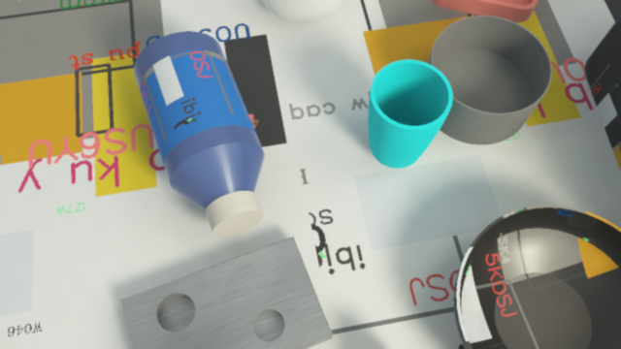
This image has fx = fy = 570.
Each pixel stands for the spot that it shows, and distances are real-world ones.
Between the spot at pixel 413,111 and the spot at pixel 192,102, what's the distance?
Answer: Around 5.5 in.
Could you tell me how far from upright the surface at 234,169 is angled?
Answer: Around 49°.
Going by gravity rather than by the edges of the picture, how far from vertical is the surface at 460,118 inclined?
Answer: Around 0°.
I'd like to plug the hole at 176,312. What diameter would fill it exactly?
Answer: Around 0.8 in.
